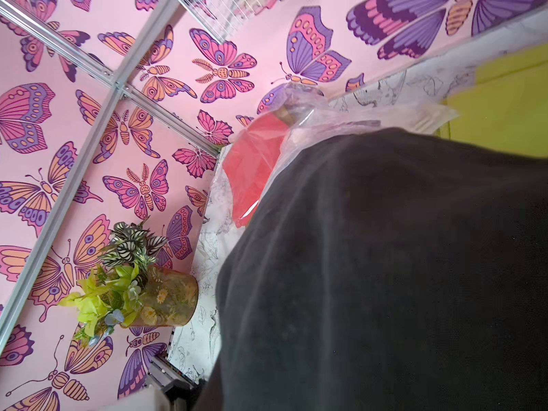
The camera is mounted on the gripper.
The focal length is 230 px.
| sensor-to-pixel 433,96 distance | 0.457 m. |
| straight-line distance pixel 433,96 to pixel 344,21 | 0.223 m. |
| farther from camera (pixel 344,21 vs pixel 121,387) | Pixel 121,387. |
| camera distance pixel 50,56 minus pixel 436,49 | 0.077 m. |
